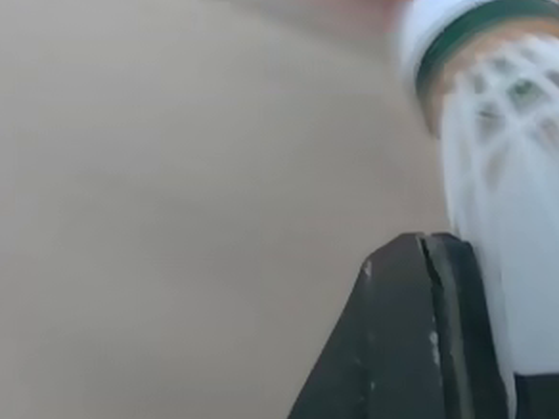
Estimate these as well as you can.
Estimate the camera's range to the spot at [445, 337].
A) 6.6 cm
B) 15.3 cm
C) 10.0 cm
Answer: A)
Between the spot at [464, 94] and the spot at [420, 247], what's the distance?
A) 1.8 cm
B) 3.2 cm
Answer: B)
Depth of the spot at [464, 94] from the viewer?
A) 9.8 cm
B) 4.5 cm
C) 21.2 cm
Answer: A)
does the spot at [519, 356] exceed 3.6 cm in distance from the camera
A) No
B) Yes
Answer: B)
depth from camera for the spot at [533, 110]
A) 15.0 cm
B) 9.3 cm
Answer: B)
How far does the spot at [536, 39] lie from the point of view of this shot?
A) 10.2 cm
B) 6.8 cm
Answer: A)
